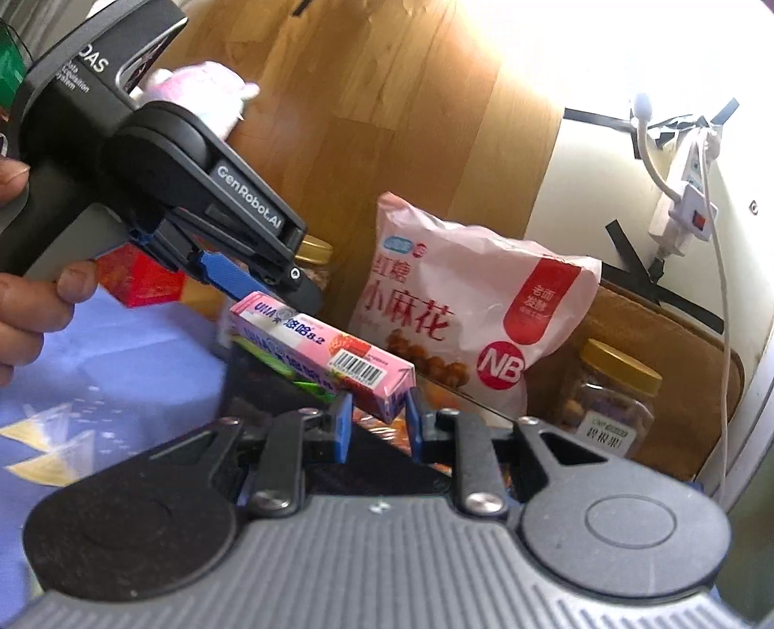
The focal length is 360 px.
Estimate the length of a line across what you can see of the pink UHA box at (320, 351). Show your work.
Physical size ~ 2.8 cm
Edges: (307, 379), (333, 327)
Apparent size = sqrt((333 - 307)**2 + (379 - 327)**2) = 58 px
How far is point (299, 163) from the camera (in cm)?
42.6
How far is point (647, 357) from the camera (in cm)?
31.9
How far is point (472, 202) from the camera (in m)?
0.375
